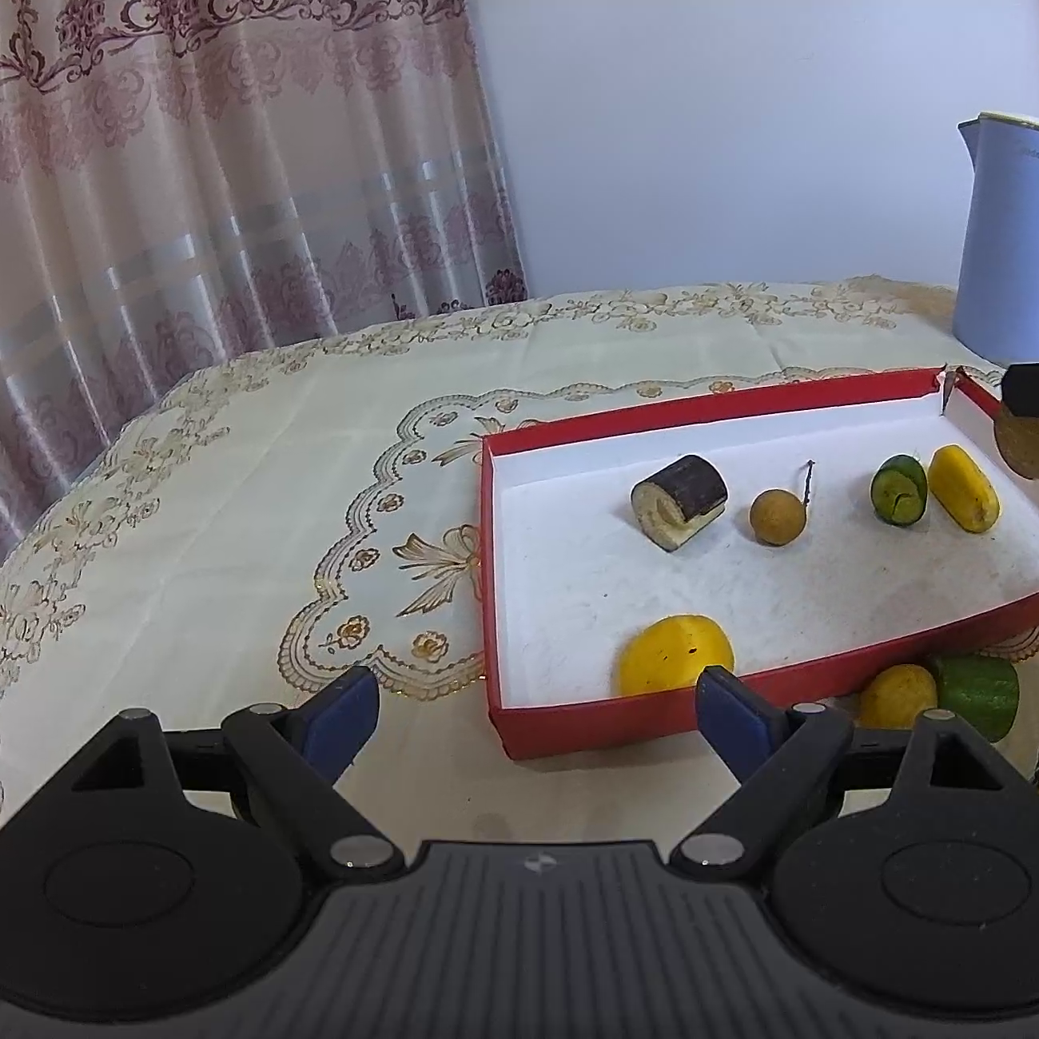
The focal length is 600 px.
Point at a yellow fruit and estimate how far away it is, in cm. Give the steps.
Position in the image: (670, 654)
Opposite edges: (618, 661), (730, 643)
Size in pixels = √((730 - 618)² + (661 - 643)²) = 113 px
Real size ≈ 4.3 cm
Distance from the camera = focal length × real size / size in pixels = 600 × 4.3 / 113 = 22.8 cm
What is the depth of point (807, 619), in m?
0.24
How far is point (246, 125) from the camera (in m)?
0.71
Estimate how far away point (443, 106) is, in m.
1.04
